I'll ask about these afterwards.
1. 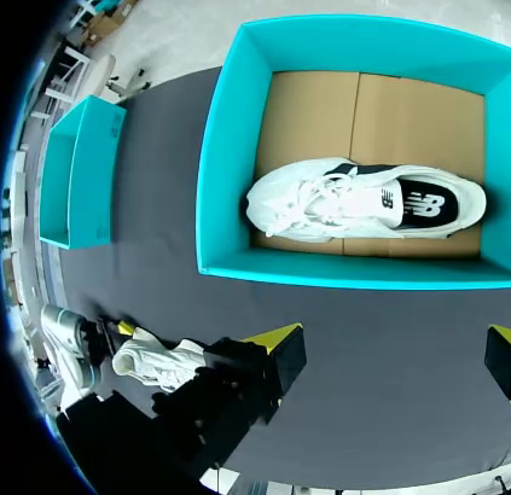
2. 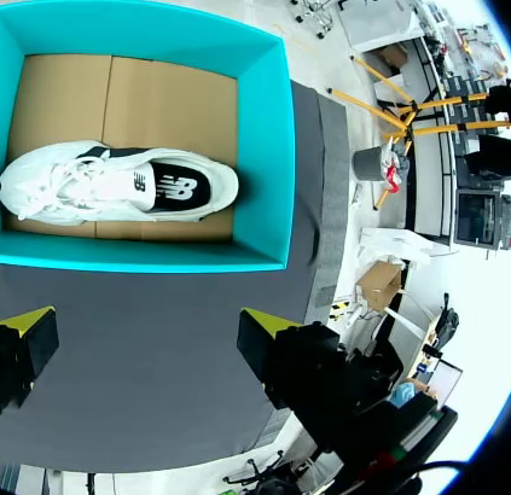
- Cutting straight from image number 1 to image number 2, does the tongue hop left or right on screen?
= left
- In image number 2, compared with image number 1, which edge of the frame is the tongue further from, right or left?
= right
